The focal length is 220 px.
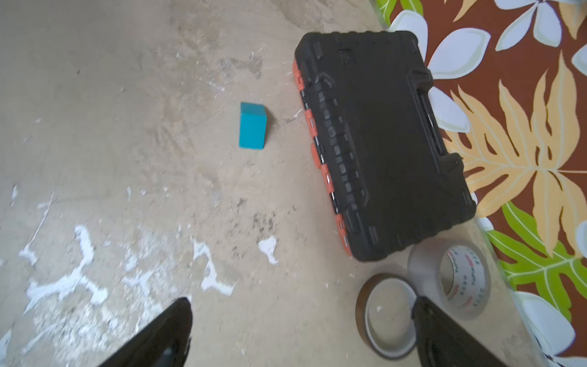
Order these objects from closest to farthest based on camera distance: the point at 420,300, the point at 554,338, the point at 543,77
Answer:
the point at 420,300, the point at 543,77, the point at 554,338

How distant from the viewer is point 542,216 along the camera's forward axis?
0.31 m

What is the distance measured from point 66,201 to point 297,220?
0.760 feet

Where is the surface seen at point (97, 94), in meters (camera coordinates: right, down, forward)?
(-0.209, -0.089, 0.246)

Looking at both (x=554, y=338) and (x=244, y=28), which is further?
(x=554, y=338)

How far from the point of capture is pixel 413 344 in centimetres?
27.5

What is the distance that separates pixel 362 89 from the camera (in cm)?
27.2

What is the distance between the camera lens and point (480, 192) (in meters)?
0.38

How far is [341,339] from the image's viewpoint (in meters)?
0.27

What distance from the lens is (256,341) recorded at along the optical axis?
0.24 meters

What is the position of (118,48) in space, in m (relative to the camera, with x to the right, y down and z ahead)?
(-0.198, -0.143, 0.260)

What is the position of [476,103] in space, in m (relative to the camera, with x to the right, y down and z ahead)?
(0.284, -0.116, 0.335)

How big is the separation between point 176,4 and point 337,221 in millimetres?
326

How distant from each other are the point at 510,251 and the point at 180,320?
501mm

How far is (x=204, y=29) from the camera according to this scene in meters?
0.29

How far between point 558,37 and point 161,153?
0.47 m

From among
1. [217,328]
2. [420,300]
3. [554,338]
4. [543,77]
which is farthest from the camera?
[554,338]

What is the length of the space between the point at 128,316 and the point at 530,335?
57.8cm

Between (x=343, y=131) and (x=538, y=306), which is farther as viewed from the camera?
(x=538, y=306)

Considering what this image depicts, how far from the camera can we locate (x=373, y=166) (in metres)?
0.25

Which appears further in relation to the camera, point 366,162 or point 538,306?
point 538,306

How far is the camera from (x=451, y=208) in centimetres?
27.5

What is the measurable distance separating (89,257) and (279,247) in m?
0.18
